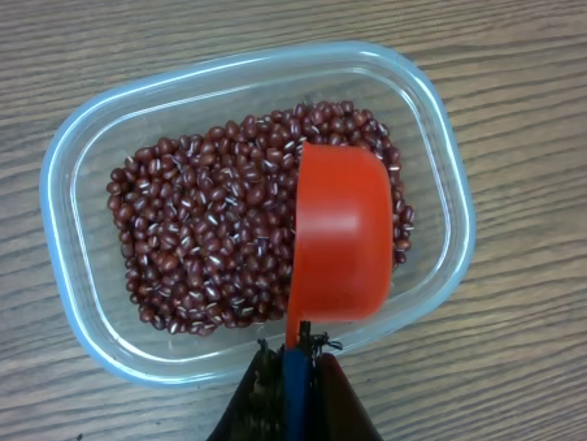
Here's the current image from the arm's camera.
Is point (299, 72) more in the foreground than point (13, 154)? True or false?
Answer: true
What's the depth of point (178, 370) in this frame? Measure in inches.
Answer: 6.0 inches
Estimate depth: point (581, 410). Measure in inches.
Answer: 9.3 inches
